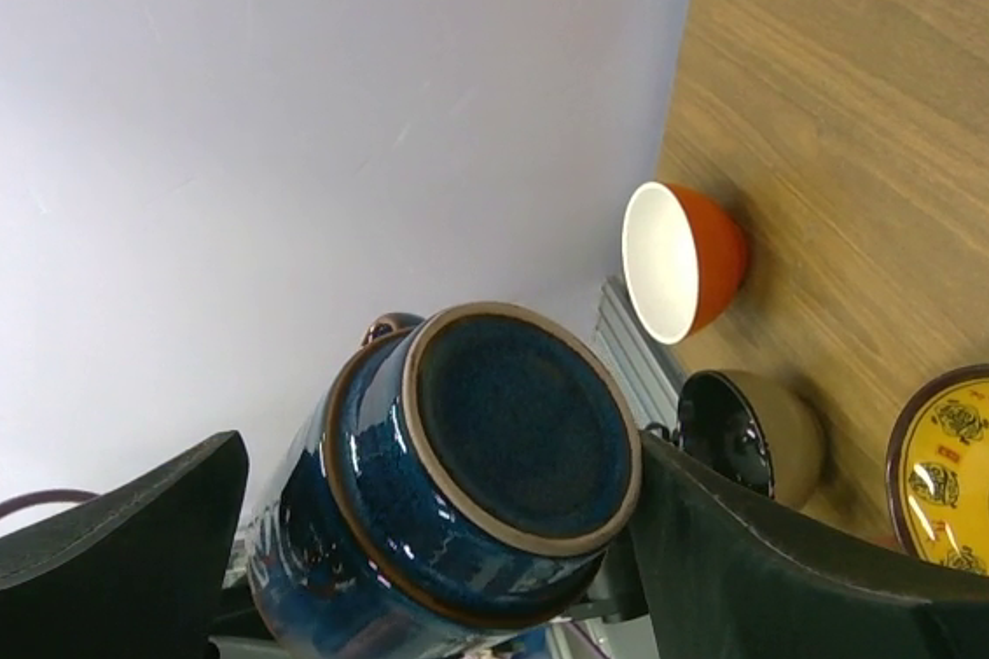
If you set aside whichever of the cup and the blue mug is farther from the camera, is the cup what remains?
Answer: no
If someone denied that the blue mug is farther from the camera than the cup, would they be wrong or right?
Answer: right
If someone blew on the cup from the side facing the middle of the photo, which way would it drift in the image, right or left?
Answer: right
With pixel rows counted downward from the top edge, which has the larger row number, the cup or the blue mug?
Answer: the blue mug
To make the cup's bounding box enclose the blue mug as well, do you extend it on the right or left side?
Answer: left
